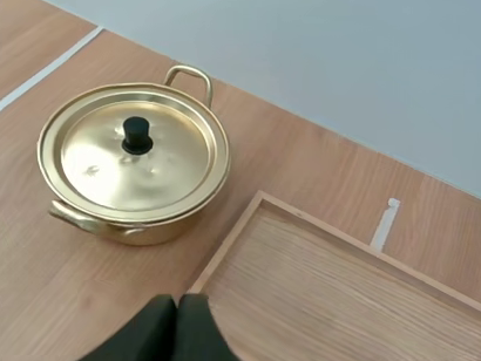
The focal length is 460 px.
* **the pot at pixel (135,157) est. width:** 16.3 centimeters.
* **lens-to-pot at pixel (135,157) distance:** 40.2 centimeters.
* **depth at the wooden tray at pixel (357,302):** 41.6 centimeters.
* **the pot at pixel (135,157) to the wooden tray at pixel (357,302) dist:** 24.0 centimeters.
